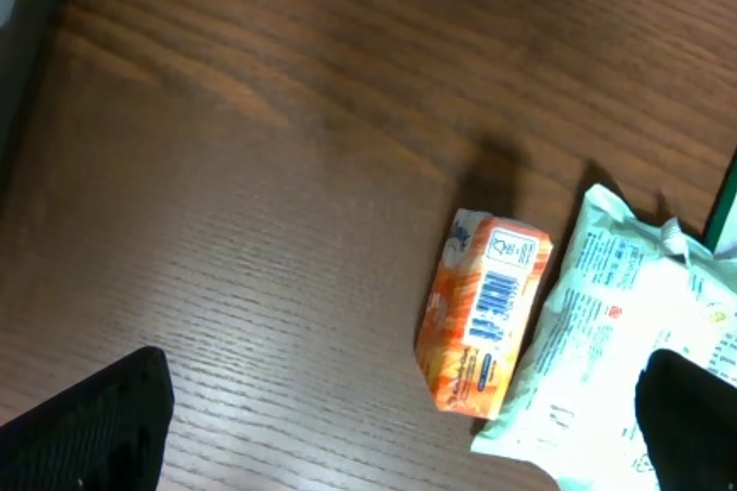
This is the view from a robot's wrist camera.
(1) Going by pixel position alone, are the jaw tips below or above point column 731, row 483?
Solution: In the image, the jaw tips are above point column 731, row 483.
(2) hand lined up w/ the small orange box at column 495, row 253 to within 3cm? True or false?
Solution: false
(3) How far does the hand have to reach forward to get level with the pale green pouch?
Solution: 11.8cm more.
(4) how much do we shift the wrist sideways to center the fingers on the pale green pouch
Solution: Approximately 10.4cm right.
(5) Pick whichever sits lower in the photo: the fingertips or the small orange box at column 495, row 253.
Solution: In the photo, the fingertips appear lower than the small orange box at column 495, row 253.
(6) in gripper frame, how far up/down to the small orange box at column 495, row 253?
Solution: Move the gripper 3.9cm down.
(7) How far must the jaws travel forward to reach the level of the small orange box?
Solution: That'd be 10.1cm.
